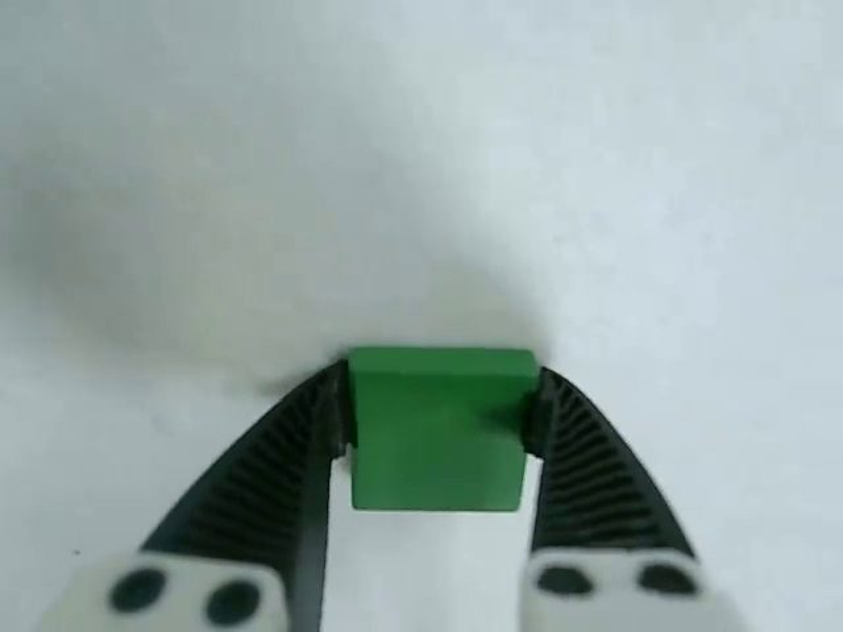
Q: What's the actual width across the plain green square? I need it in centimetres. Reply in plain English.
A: In reality, the plain green square is 3.7 centimeters wide.
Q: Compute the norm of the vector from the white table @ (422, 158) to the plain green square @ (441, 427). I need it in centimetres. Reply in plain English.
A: A string stretched from the white table to the plain green square would measure 5.7 centimeters.
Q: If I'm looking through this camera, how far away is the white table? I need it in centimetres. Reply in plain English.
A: In this image, the depth of the white table is roughly 11.2 centimeters.
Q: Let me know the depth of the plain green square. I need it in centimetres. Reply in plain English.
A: The plain green square appears at a camera distance of 13.1 centimeters.
